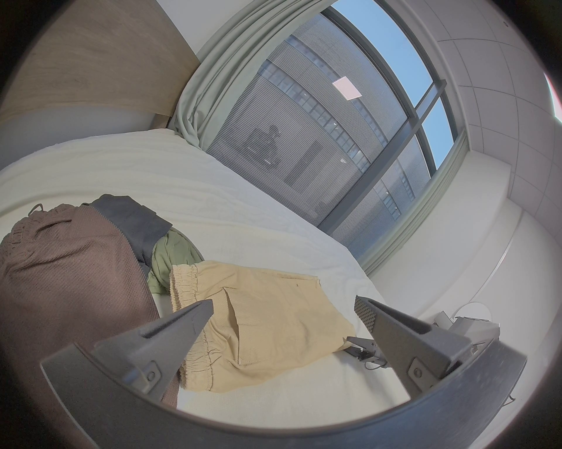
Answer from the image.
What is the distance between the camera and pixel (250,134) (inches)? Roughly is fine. About 40 inches from the camera.
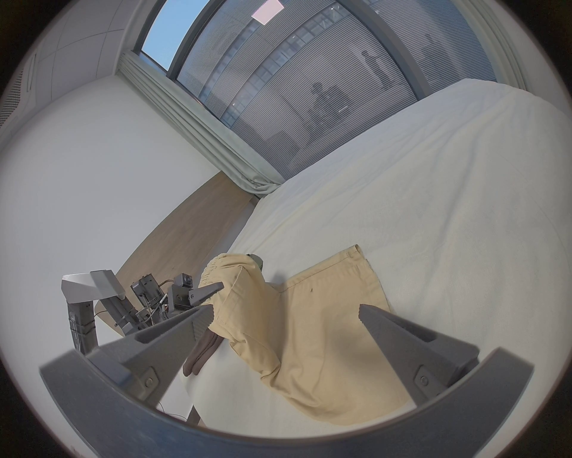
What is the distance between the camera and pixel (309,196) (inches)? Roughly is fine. About 27 inches from the camera.
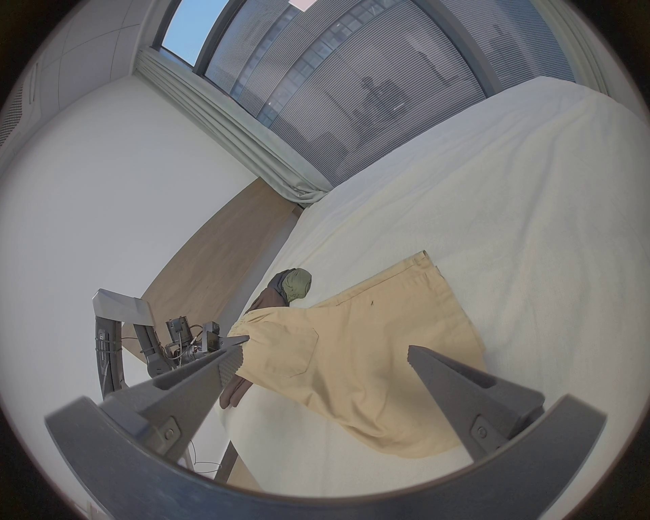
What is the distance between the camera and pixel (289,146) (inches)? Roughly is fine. About 44 inches from the camera.
